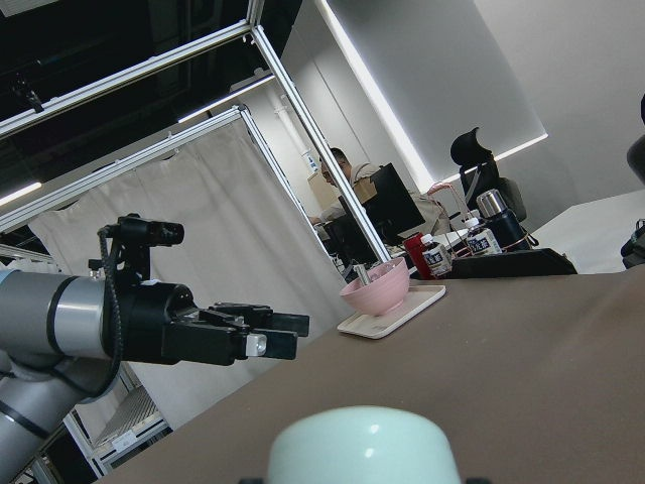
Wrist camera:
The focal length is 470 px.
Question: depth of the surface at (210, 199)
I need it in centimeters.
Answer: 194.1 cm

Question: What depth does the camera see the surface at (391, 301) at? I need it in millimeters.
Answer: 1172 mm

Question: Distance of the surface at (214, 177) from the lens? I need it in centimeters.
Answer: 195.9 cm

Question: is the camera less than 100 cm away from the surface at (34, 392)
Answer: Yes

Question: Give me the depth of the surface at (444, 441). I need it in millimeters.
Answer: 133 mm

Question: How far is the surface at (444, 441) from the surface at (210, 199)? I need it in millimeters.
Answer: 1892 mm

